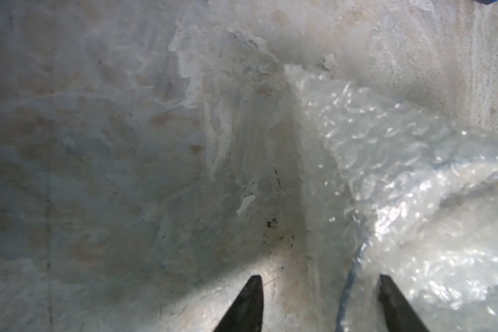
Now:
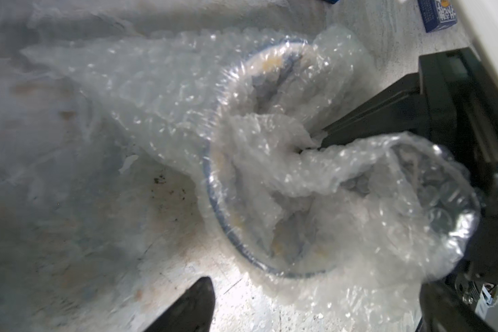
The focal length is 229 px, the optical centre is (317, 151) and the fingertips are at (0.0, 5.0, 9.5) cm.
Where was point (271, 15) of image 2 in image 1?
[411, 23]
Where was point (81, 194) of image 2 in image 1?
[202, 236]
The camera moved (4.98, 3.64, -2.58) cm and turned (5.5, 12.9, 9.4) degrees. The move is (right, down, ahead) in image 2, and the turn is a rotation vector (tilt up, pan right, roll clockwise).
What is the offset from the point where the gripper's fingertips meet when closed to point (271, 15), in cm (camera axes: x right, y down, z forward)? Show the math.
Same point in image 1: (411, 23)
Lens distortion: small
Corrected for the turn = (411, 23) rotated by (-5.5, -12.9, -9.4) degrees = (334, 48)
Parallax in x = 334 - 271 = 63 px
Pixels from centre = 334 - 317 = 17 px
Depth = (focal length × move right - pixels from centre × move ahead) / parallax = (229 × 4.98 - 17 × (-2.58)) / 63 = (1140.42 - (-43.86)) / 63 = 1184.28 / 63 = 18.8 cm
Right of the camera ≈ -3.7 cm
Down from the camera ≈ -10.6 cm
From the fingertips = (right, down, depth) - fingertips = (-3.7, -10.6, 18.8) - (0.0, 5.0, 9.5) = (-3.7, -15.6, 9.3) cm
Between the fingers? no
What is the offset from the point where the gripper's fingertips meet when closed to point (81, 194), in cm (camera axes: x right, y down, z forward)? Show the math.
Same point in image 1: (202, 236)
Lens distortion: small
Corrected for the turn = (202, 236) rotated by (-5.5, -12.9, -9.4) degrees = (142, 304)
Parallax in y = 304 - 194 = 110 px
Pixels from centre = 304 - 151 = 153 px
Depth = (focal length × move down - pixels from centre × move ahead) / parallax = (229 × 3.64 - 153 × (-2.58)) / 110 = (833.56 - (-394.74)) / 110 = 1228.3 / 110 = 11.2 cm
Right of the camera = (x - centre x) × depth / focal length = (81 - 317) × 11.2 / 229 = -11.5 cm
Down from the camera = (y - centre y) × depth / focal length = (194 - 151) × 11.2 / 229 = 2.1 cm
From the fingertips = (right, down, depth) - fingertips = (-11.5, 2.1, 11.2) - (0.0, 5.0, 9.5) = (-11.5, -2.9, 1.7) cm
Between the fingers? no
